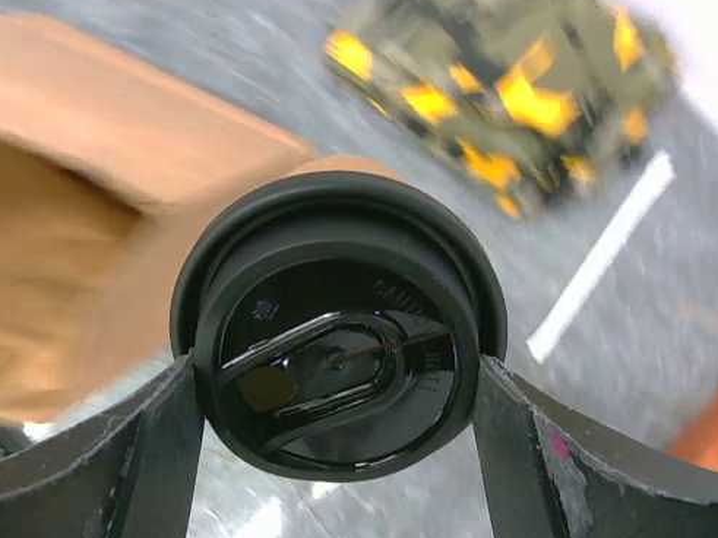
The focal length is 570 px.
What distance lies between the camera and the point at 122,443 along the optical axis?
89 mm

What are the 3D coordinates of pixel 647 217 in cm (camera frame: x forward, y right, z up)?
(58.6, 29.2, 5.2)

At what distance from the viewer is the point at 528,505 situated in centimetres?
9.7

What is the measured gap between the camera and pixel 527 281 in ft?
1.846

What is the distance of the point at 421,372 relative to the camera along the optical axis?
0.138 m

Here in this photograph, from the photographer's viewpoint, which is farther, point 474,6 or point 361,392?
point 474,6

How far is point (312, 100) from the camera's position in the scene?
0.577 metres

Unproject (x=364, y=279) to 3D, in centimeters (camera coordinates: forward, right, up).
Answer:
(12.9, 0.1, -0.3)

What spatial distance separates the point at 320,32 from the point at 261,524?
18.92 inches

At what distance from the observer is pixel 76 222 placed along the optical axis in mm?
446

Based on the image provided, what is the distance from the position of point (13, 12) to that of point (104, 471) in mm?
643

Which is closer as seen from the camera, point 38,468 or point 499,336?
point 38,468

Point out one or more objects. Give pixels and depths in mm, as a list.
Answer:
- takeout coffee (338, 319): 130 mm

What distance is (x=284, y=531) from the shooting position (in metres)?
0.503

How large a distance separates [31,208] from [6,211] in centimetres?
1.9

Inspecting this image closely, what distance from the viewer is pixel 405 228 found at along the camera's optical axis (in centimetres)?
13.2

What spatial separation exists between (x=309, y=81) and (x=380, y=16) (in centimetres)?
9.2

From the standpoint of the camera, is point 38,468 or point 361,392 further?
point 361,392
